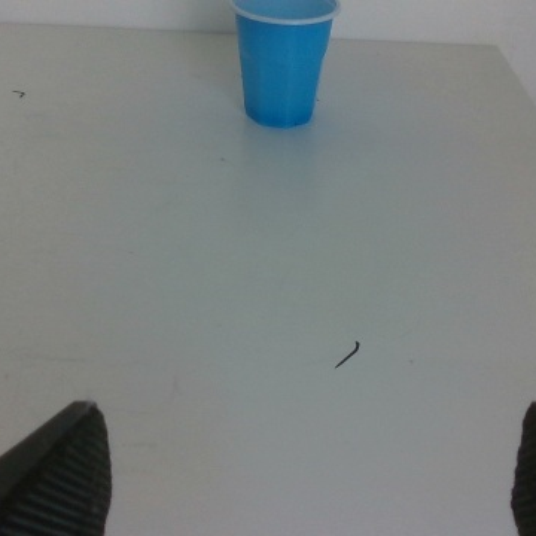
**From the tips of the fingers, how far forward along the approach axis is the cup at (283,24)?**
Around 0.338 m to go.

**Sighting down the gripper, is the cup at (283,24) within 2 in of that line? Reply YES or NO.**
NO

